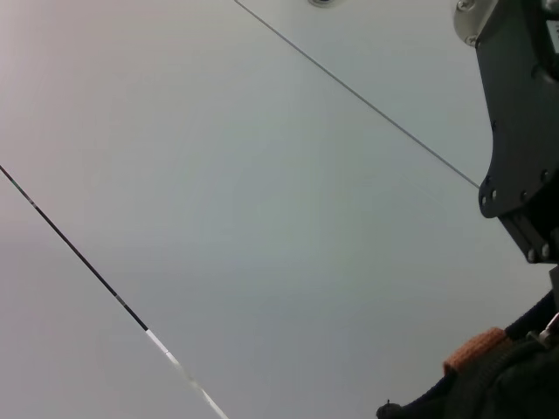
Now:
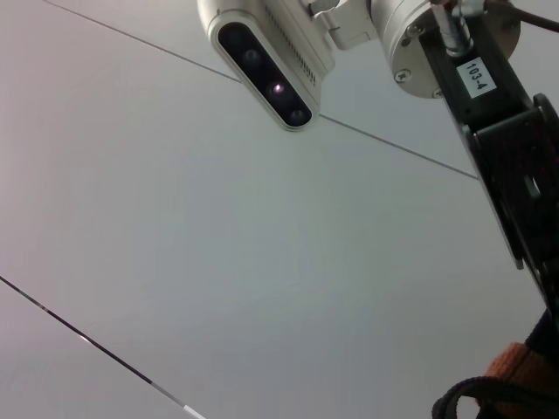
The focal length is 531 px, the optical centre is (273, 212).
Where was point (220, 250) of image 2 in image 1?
[219, 196]
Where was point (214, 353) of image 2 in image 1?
[189, 290]
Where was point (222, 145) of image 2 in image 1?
[246, 94]
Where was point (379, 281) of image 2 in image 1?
[363, 264]
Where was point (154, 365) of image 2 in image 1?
[128, 286]
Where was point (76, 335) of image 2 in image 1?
[60, 239]
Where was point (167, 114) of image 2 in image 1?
[200, 50]
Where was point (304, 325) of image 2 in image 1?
[281, 286]
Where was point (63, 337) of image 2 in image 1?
[47, 237]
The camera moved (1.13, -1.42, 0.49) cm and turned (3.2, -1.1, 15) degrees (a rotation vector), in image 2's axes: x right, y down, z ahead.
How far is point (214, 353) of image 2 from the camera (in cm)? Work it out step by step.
Same point in image 1: (189, 290)
Lens distortion: small
Without the rotation = (189, 290) rotated by (-3.2, 1.1, -15) degrees = (226, 338)
Disparity in y = 338 − 353 = -15 px
Pixels from centre = 338 − 212 = 126 px
Depth = (focal length × move down − pixels from centre × move ahead) ÷ disparity = (531 × (-1.42) − 126 × 0.49) ÷ (-15) = (-754.02 − 61.74) ÷ (-15) = -815.76 ÷ (-15) = 54.4 cm
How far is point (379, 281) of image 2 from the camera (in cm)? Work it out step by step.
Same point in image 1: (363, 264)
Lens distortion: small
Without the rotation = (363, 264) rotated by (-3.2, 1.1, -15) degrees = (388, 267)
Disparity in y = 267 − 281 = -14 px
Pixels from centre = 267 − 212 = 55 px
Depth = (focal length × move down − pixels from centre × move ahead) ÷ disparity = (531 × (-1.42) − 55 × 0.49) ÷ (-14) = (-754.02 − 26.95) ÷ (-14) = -780.97 ÷ (-14) = 55.8 cm
